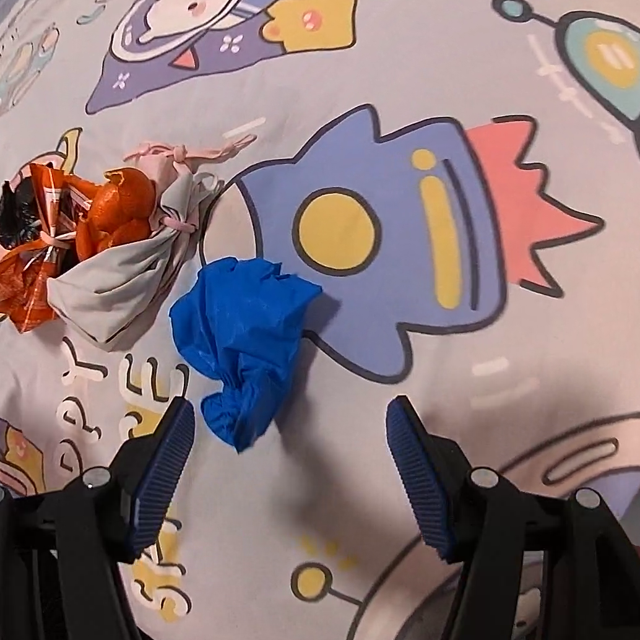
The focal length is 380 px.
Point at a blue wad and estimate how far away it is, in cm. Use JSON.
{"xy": [246, 334], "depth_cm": 15.7}
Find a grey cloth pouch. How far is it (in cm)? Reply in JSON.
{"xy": [132, 274], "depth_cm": 19.1}
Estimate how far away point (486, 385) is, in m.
0.153
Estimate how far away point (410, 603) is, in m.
0.144
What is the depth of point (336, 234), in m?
0.189
